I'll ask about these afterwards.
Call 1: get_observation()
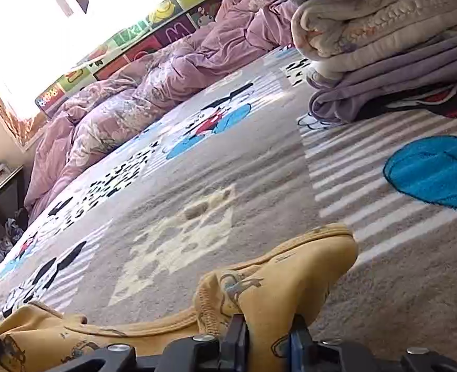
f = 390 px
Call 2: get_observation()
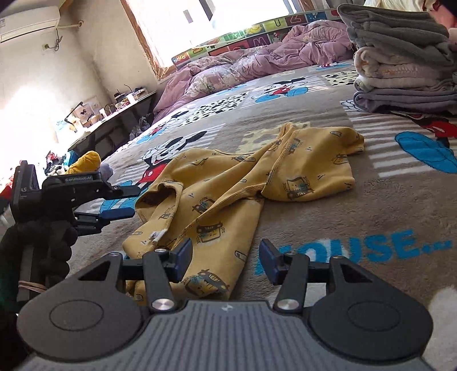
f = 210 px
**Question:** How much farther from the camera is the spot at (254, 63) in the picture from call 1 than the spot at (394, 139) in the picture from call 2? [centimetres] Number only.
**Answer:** 102.0

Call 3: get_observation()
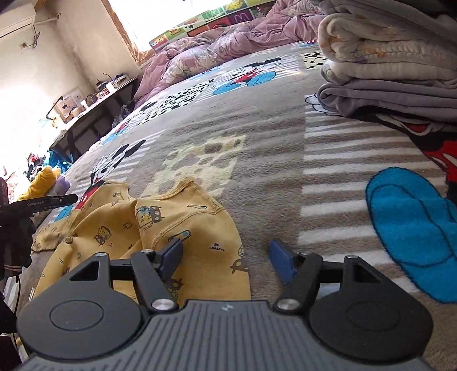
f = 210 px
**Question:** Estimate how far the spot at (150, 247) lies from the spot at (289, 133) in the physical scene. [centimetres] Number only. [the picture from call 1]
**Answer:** 20.9

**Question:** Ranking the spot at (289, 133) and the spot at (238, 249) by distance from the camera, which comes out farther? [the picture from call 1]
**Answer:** spot at (289, 133)

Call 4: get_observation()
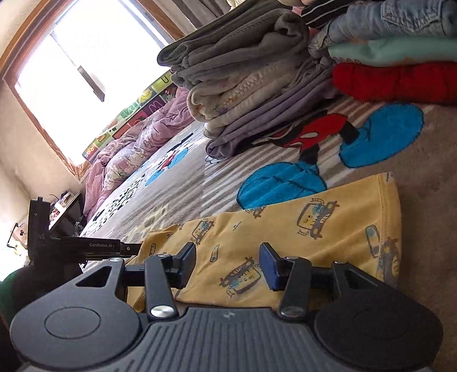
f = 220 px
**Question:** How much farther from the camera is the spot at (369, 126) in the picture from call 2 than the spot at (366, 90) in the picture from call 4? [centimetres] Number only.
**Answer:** 8.3

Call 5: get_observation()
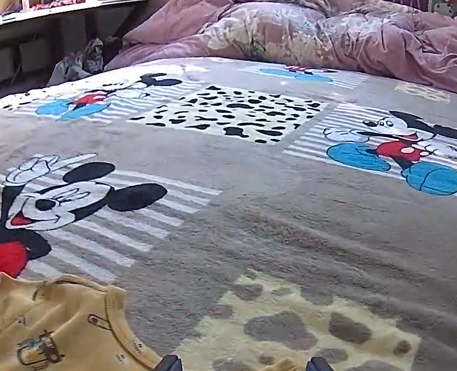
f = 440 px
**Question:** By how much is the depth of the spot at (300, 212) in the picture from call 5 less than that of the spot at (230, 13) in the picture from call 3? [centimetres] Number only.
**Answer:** 70.5

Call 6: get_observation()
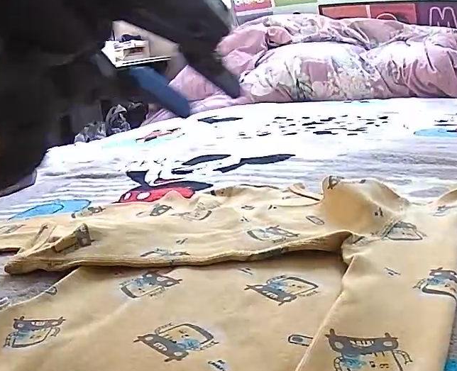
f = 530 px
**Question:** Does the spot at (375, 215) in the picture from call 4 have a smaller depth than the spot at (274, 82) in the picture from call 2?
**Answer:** Yes.

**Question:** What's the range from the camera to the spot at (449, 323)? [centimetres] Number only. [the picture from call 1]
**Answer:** 14.1

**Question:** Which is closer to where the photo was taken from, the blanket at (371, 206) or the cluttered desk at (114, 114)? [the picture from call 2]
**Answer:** blanket

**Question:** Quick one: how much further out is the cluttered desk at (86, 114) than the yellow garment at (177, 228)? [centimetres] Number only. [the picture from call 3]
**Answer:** 113.7

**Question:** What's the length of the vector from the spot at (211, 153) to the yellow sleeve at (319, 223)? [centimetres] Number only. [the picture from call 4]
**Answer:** 28.0

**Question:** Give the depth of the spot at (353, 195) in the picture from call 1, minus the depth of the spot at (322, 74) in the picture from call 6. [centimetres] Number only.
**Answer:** -124.7

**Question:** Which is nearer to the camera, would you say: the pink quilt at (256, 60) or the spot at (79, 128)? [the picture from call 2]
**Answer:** pink quilt at (256, 60)

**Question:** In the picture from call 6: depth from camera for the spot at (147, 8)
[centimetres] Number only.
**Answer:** 25.2

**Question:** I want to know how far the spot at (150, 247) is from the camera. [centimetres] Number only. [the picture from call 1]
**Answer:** 42.1

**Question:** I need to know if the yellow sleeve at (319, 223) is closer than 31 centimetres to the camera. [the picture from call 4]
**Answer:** Yes.

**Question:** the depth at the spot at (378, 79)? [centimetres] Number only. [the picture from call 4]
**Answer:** 18.7

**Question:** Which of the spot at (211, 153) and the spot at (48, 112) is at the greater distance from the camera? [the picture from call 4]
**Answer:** spot at (48, 112)

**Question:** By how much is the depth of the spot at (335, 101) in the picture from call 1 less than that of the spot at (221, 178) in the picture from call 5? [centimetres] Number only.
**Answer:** 8.7

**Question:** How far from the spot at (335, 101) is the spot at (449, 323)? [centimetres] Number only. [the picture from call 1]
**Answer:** 30.2

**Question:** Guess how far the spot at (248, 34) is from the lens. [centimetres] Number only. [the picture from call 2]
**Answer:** 133.7

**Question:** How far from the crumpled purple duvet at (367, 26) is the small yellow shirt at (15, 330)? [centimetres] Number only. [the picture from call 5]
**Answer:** 126.0

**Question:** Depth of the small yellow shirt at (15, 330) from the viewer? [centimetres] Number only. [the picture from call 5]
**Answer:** 26.0

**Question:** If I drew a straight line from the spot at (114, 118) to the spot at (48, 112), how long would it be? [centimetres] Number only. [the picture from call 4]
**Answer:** 81.1

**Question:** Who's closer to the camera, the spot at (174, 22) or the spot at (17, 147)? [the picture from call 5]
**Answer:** spot at (17, 147)

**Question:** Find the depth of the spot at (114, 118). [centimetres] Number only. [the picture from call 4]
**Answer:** 157.0

